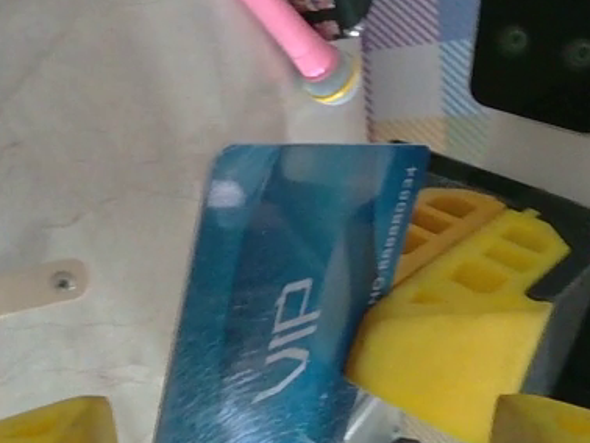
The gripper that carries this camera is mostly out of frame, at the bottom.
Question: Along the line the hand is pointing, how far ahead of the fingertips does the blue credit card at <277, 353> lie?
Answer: 0.6 centimetres ahead.

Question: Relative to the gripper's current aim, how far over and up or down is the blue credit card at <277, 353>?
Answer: 0.4 centimetres to the left and 1.0 centimetres up, then it's aligned.

